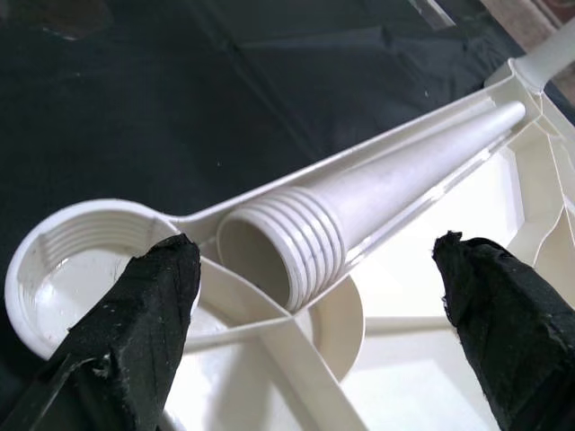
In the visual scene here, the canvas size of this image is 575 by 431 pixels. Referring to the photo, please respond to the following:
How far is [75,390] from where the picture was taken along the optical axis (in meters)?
0.056

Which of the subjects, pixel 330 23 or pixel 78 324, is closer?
pixel 78 324

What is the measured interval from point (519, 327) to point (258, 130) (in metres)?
0.186

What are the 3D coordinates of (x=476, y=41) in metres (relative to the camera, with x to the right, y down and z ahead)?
(0.260, -0.235, 0.500)

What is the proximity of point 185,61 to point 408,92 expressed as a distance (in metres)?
0.208

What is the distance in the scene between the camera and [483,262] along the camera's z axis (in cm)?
8.0

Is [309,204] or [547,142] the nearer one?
[309,204]

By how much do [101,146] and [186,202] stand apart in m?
0.046

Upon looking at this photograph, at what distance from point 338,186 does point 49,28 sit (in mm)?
170

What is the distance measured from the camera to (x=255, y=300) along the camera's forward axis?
13.7 centimetres

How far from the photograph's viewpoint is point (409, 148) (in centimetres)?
23.0

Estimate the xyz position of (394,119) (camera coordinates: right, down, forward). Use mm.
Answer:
(89, -77, 304)

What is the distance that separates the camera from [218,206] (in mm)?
165

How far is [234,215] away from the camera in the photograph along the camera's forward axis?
5.72 inches

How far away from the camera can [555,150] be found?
367 mm

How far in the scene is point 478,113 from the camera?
0.339m

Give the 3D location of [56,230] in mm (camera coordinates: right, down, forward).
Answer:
(-81, 6, 128)

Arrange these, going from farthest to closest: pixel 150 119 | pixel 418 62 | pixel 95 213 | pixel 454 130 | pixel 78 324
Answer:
1. pixel 418 62
2. pixel 454 130
3. pixel 150 119
4. pixel 95 213
5. pixel 78 324

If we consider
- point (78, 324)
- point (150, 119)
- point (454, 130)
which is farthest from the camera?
point (454, 130)

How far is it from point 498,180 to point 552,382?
0.290 m

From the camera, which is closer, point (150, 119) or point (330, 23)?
point (150, 119)

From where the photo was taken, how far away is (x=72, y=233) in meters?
0.133

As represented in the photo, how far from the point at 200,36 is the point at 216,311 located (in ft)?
0.617
